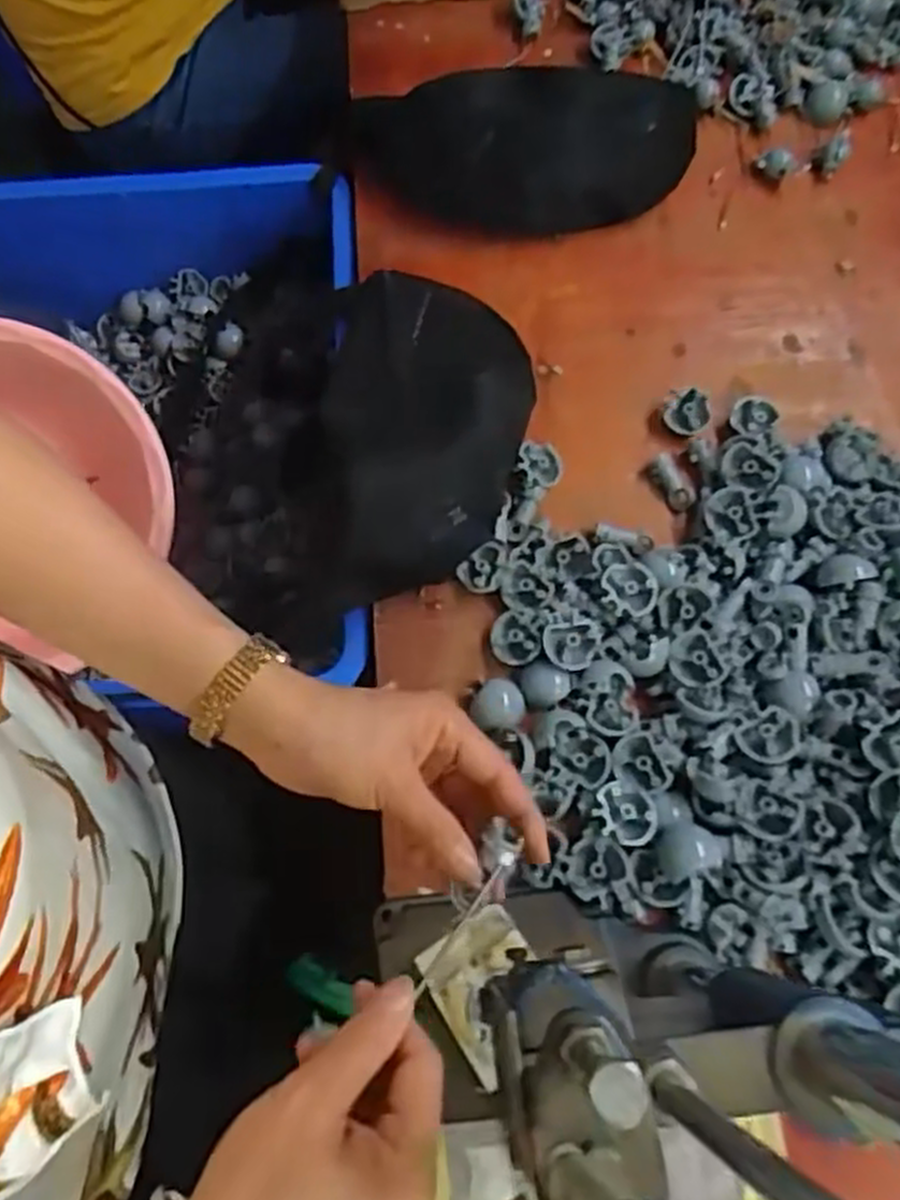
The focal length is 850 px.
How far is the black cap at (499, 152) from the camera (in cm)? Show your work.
Endpoints: (343, 148), (696, 148)
Real size ~ 30.7 cm
Size in pixels = 696 - 343 = 353 px
Distance = focal length * real size / size in pixels = 850 * 30.7 / 353 = 73.9 cm
